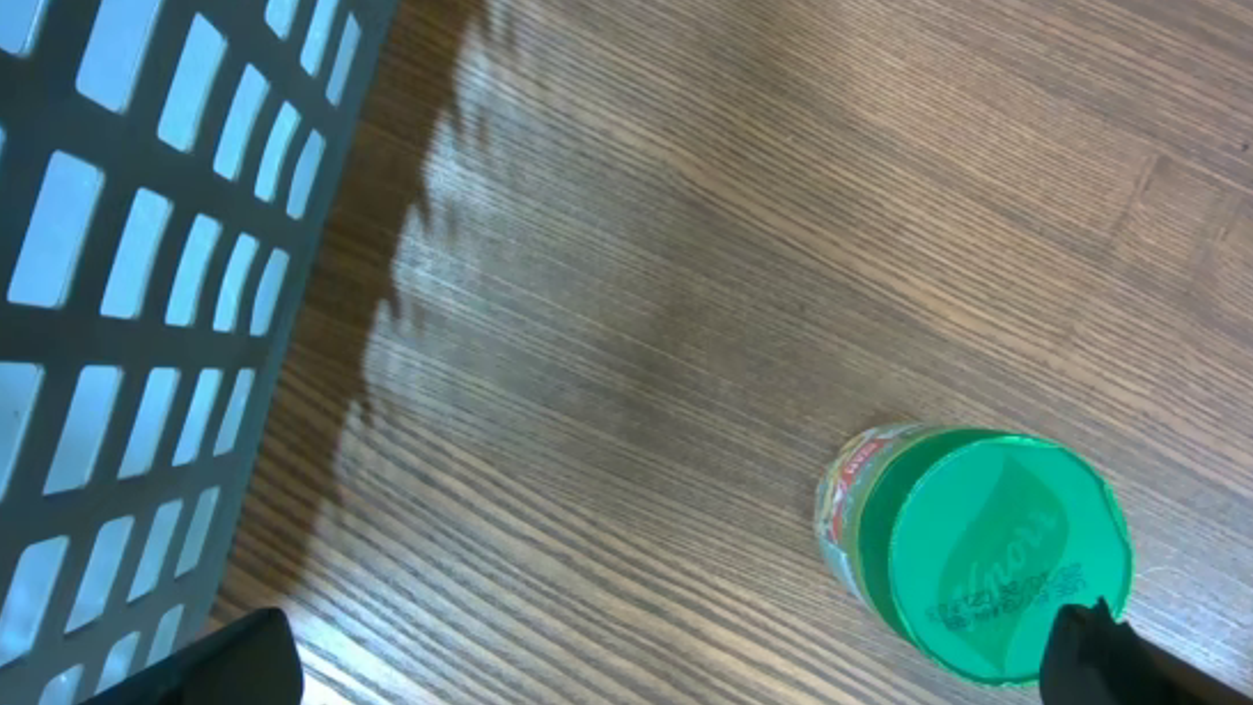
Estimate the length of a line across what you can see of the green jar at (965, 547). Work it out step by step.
Actual span ≈ 6.4 cm
Edge pixels: (891, 628), (1060, 446)
Span in pixels = √((1060 - 891)² + (628 - 446)²) = 248 px
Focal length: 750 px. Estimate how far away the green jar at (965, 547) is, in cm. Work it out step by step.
Depth = focal length · actual span / span in pixels = 750 · 6.4 / 248 = 19.4 cm
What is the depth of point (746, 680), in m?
0.273
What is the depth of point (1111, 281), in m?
0.281
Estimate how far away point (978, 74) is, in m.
0.282
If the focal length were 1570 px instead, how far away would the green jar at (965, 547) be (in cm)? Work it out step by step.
Depth = focal length · actual span / span in pixels = 1570 · 6.4 / 248 = 40.5 cm
